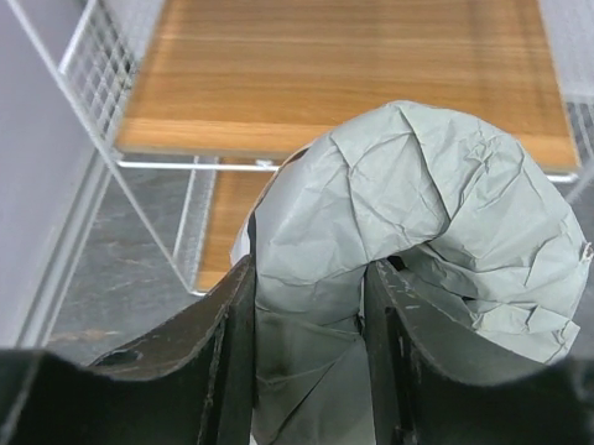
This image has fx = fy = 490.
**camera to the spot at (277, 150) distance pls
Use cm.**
30.4 centimetres

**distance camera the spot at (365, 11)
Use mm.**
356 millimetres

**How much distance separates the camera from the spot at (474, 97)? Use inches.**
12.3 inches

